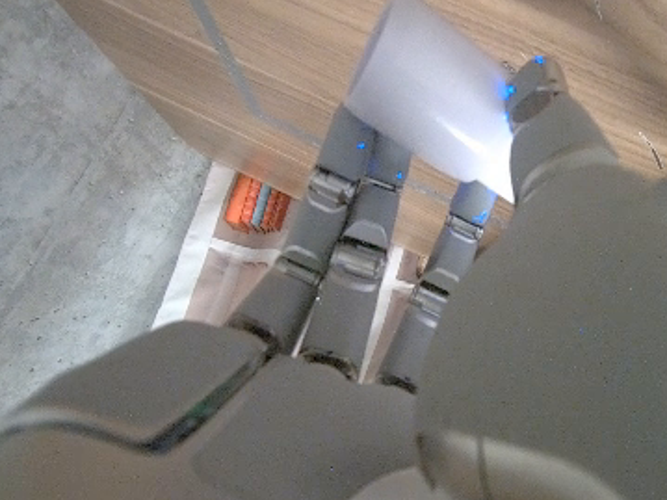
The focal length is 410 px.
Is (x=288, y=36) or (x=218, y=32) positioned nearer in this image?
(x=288, y=36)

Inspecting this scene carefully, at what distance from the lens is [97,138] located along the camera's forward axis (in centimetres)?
65.8

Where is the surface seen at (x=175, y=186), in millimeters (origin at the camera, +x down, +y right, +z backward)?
(-98, -262, -821)

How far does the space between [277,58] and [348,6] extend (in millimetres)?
120

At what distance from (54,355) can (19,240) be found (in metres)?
0.191

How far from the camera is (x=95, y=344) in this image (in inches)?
30.98

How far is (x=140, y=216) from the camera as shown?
2.539 ft

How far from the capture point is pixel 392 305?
0.713 meters

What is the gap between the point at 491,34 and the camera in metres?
0.240

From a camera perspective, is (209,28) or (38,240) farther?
(38,240)

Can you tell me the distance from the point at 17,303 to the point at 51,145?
0.640 ft

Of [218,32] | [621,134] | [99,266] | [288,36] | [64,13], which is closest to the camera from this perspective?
[621,134]

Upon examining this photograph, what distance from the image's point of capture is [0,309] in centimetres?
62.4

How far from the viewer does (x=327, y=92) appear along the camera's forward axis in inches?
15.84

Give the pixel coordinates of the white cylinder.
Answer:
(424, 78)

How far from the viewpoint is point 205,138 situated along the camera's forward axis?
28.32 inches

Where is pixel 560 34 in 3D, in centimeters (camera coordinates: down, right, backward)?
(-11.0, 12.4, -21.3)

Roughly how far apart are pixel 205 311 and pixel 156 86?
33.0 centimetres
